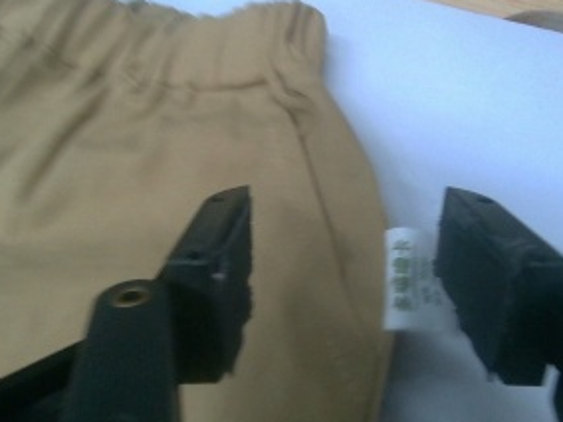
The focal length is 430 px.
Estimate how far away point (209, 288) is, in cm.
6.6
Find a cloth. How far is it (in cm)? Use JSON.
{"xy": [86, 107], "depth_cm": 16.3}
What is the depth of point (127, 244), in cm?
11.9
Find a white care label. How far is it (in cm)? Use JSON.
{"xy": [415, 308], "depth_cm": 9.4}
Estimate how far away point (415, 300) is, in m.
0.097
